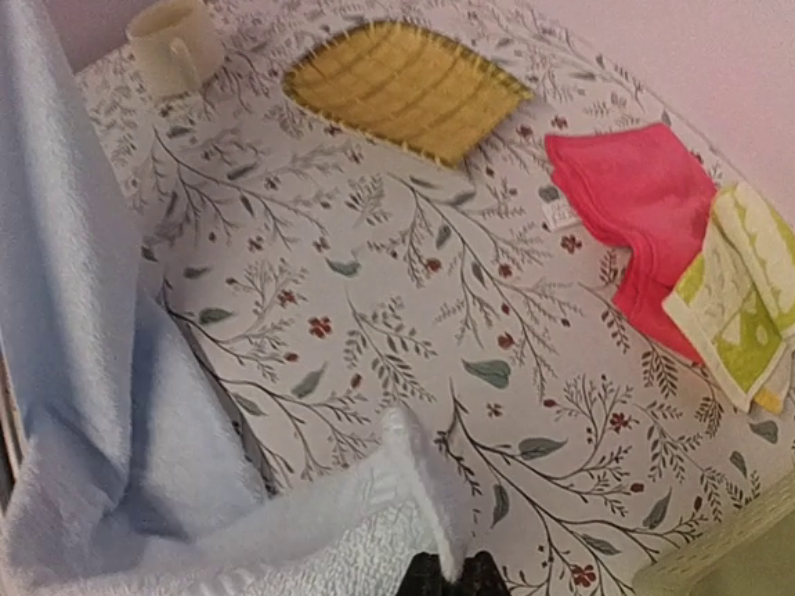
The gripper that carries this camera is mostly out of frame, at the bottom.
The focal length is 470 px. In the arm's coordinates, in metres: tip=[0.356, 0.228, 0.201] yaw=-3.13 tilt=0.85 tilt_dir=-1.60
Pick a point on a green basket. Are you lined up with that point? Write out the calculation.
Green basket: pixel (769, 588)
Going straight down, the gripper lands at: (450, 570)
Gap right in the picture ≈ 0.239 m
Gap up in the picture ≈ -0.067 m
Picture right, in the arm's axes = (cos(yaw), sin(yaw)) = (cos(-3.13), sin(-3.13)) = (-1.000, -0.012)
Picture up, in the arm's axes = (-sin(yaw), cos(yaw)) = (0.012, -1.000)
Move = gap right * picture right + gap up * picture up = 0.239 * (-1.000, -0.012) + (-0.067) * (0.012, -1.000) = (-0.240, 0.064) m
Goal = tip + move = (0.356, 0.228) + (-0.240, 0.064) = (0.116, 0.292) m
Length of the move = sqrt((-0.240)^2 + 0.064^2) = 0.248 m
Lined up (within 0.02 m)? 0.248 >= 0.02, so no
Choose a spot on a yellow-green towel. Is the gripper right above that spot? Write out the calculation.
Yellow-green towel: pixel (751, 300)
Going straight down, the gripper lands at: (450, 570)
Gap right in the picture ≈ 0.235 m
Gap up in the picture ≈ 0.145 m
Picture right, in the arm's axes = (cos(yaw), sin(yaw)) = (cos(-3.13), sin(-3.13)) = (-1.000, -0.012)
Picture up, in the arm's axes = (-sin(yaw), cos(yaw)) = (0.012, -1.000)
Move = gap right * picture right + gap up * picture up = 0.235 * (-1.000, -0.012) + 0.145 * (0.012, -1.000) = (-0.233, -0.148) m
Goal = tip + move = (0.356, 0.228) + (-0.233, -0.148) = (0.123, 0.080) m
Length of the move = sqrt((-0.233)^2 + (-0.148)^2) = 0.276 m
Lined up (within 0.02 m)? 0.276 >= 0.02, so no
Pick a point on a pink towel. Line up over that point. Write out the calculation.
Pink towel: pixel (640, 192)
Going straight down, the gripper lands at: (450, 570)
Gap right in the picture ≈ 0.169 m
Gap up in the picture ≈ 0.251 m
Picture right, in the arm's axes = (cos(yaw), sin(yaw)) = (cos(-3.13), sin(-3.13)) = (-1.000, -0.012)
Picture up, in the arm's axes = (-sin(yaw), cos(yaw)) = (0.012, -1.000)
Move = gap right * picture right + gap up * picture up = 0.169 * (-1.000, -0.012) + 0.251 * (0.012, -1.000) = (-0.166, -0.253) m
Goal = tip + move = (0.356, 0.228) + (-0.166, -0.253) = (0.190, -0.025) m
Length of the move = sqrt((-0.166)^2 + (-0.253)^2) = 0.303 m
Lined up to begin with (within 0.02 m)? 0.303 >= 0.02, so no
